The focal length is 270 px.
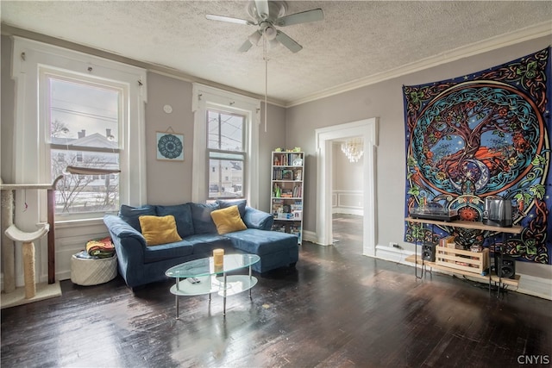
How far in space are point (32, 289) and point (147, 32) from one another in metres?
2.95

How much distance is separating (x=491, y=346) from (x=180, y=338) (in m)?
2.34

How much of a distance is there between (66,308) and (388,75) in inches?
191

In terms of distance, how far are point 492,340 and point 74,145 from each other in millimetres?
4758

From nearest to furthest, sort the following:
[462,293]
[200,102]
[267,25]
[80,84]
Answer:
[267,25] < [462,293] < [80,84] < [200,102]

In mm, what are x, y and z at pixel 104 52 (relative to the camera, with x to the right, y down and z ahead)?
(-2227, -1716, 3484)

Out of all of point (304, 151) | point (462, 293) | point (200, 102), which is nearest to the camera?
point (462, 293)

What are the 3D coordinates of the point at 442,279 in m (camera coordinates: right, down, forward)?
(2.07, 1.19, 3.32)

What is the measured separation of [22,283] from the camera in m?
2.97

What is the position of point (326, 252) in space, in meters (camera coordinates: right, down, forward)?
(0.86, 1.16, 4.55)

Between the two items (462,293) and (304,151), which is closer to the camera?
(462,293)

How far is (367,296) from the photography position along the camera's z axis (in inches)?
112

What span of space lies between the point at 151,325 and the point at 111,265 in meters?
1.32

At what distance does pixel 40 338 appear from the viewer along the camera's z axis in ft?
6.72

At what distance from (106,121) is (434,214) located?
174 inches

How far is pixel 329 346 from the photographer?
6.49 feet

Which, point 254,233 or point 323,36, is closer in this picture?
point 323,36

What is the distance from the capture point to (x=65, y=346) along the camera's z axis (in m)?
1.96

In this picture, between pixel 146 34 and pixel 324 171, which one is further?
pixel 324 171

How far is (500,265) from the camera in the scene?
2838mm

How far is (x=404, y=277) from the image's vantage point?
3.37 meters

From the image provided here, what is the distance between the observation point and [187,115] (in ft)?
14.0

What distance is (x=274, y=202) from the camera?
5242 millimetres
